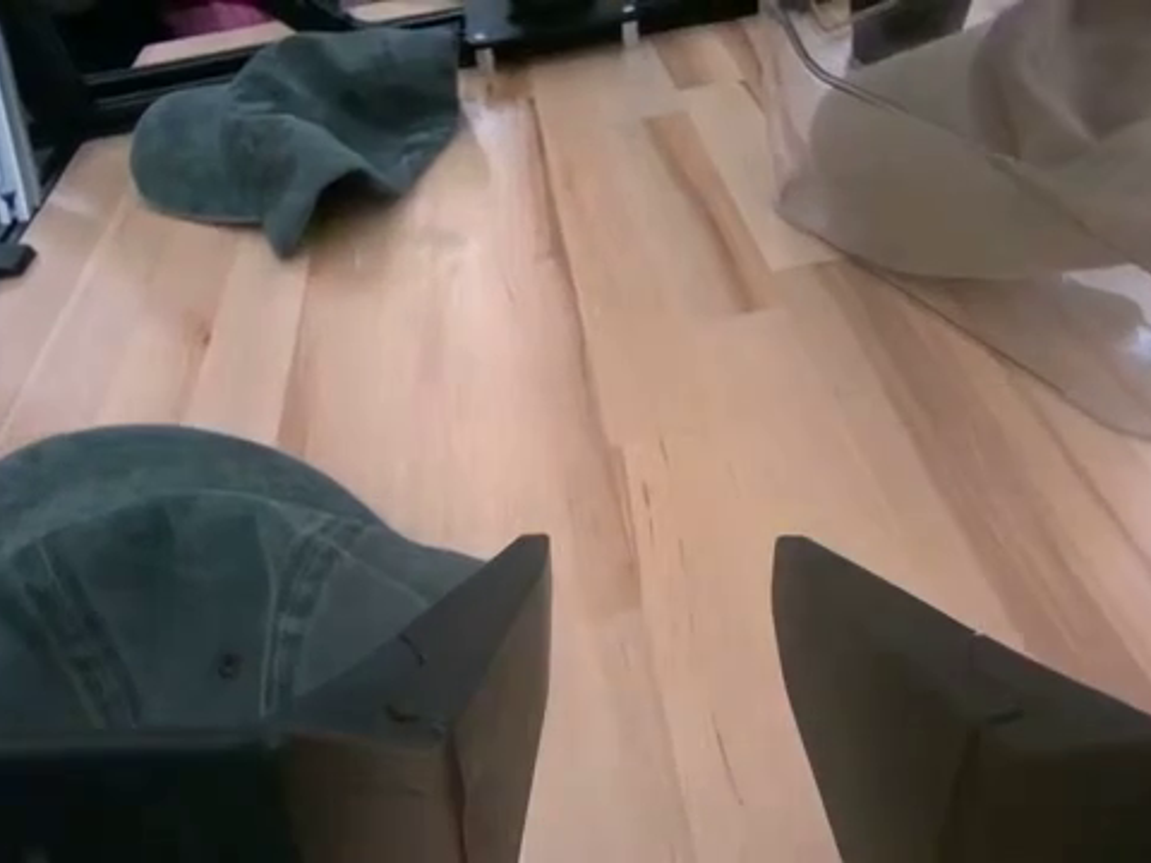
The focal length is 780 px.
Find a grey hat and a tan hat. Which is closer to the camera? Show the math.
Grey hat: at (332, 116), depth ≈ 45.1 cm
Tan hat: at (1111, 133), depth ≈ 25.3 cm
Comparison: 25.3 < 45.1
Closer: tan hat
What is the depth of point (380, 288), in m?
0.386
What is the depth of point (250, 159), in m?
0.423
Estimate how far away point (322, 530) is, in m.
0.244
